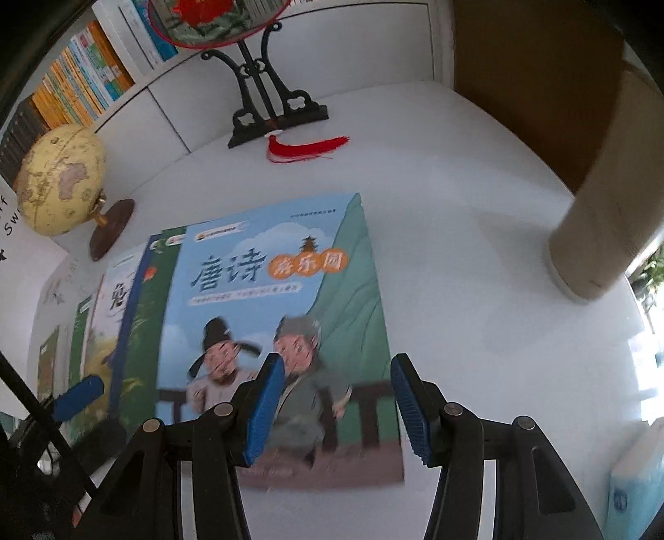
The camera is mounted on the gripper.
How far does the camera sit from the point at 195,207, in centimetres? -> 27.2 cm.
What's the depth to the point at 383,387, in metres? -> 0.138 m.
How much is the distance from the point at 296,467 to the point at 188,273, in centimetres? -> 16.8 cm.
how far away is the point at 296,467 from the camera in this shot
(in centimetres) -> 12.2 cm.
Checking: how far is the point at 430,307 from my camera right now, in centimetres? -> 16.0 cm.
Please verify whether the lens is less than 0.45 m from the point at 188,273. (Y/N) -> Y.
